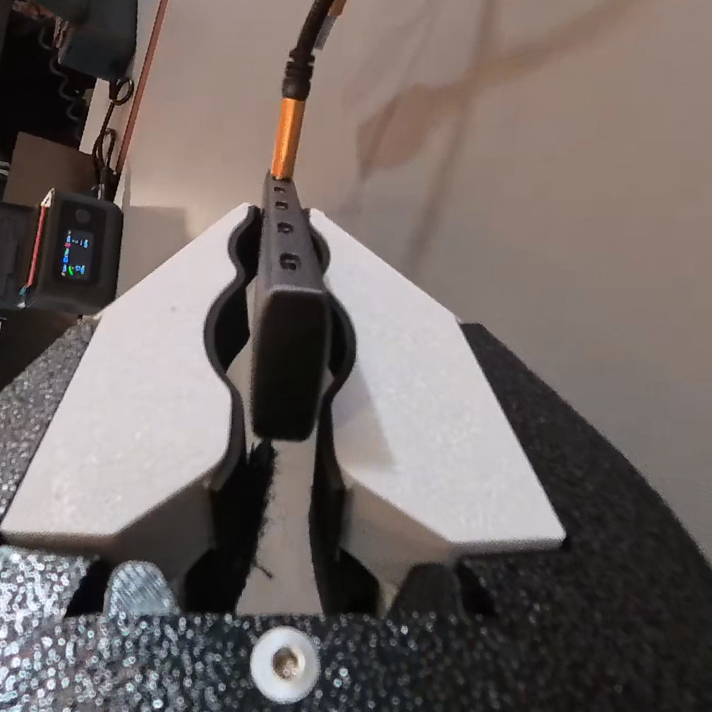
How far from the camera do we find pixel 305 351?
2.84 inches

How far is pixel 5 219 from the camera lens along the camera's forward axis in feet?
1.177

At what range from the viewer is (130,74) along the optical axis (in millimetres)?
400

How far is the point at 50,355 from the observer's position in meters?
0.083

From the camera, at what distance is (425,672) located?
0.182 ft

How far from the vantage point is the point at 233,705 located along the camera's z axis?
0.051 meters

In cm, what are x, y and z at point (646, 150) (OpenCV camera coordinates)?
(5.4, -4.1, 11.3)

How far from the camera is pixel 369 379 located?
8.7cm

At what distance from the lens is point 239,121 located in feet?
0.808

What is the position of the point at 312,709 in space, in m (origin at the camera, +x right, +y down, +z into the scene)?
(-0.004, 0.028, 0.052)

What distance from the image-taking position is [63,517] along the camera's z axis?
65mm
